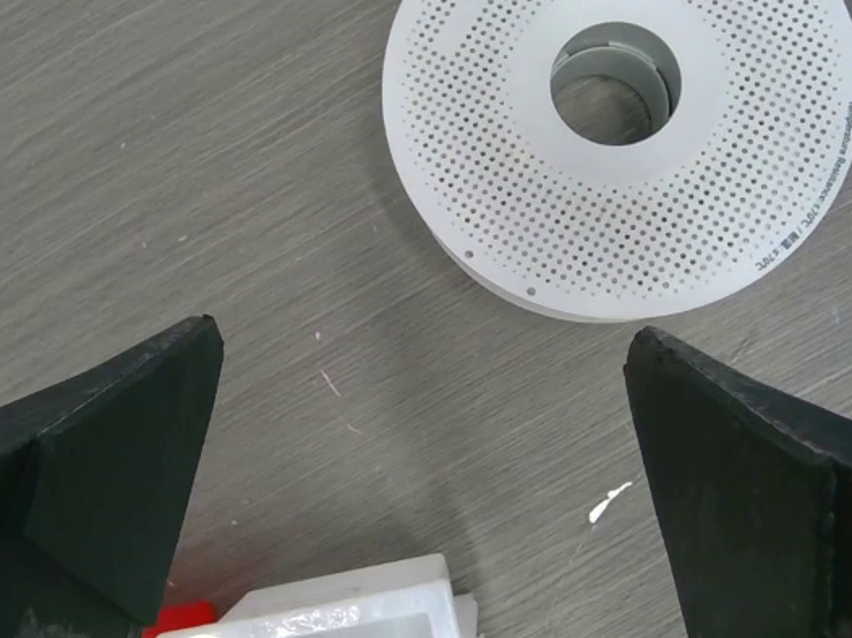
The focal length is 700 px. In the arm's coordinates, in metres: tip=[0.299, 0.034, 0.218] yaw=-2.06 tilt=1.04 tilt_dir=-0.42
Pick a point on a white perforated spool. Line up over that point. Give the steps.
White perforated spool: pixel (611, 233)
Spot straight below the gripper: (478, 359)
Error right in the image ≈ 0.059 m
Error up in the image ≈ 0.049 m
Image right, in the arm's axes = (cos(yaw), sin(yaw)) = (cos(-2.06), sin(-2.06)) = (-0.470, -0.883)
Image up, in the arm's axes = (-sin(yaw), cos(yaw)) = (0.883, -0.470)
Move = error right * image right + error up * image up = 0.059 * (-0.470, -0.883) + 0.049 * (0.883, -0.470) = (0.016, -0.075) m
Target = tip + move = (0.299, 0.034) + (0.016, -0.075) = (0.315, -0.041) m
Length of the move = sqrt(0.016^2 + (-0.075)^2) = 0.077 m
Lined up already (within 0.02 m)? 0.077 >= 0.02, so no
